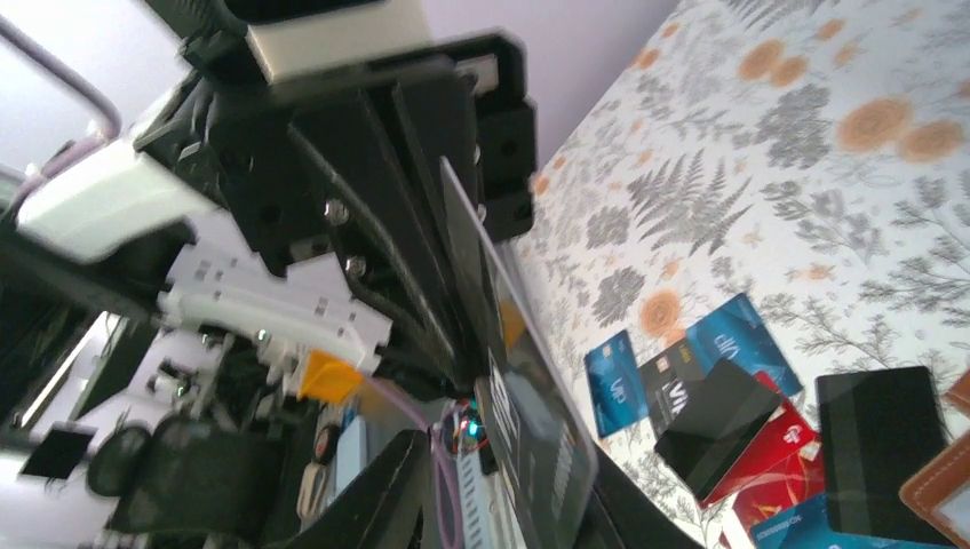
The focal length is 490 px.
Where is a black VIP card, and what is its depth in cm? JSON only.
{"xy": [672, 374], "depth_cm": 37.8}
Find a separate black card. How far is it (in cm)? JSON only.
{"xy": [708, 435], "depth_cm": 33.3}
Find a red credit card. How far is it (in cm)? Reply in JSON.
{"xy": [786, 434], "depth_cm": 29.3}
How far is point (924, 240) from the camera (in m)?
0.277
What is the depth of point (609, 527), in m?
0.058
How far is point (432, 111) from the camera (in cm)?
12.6
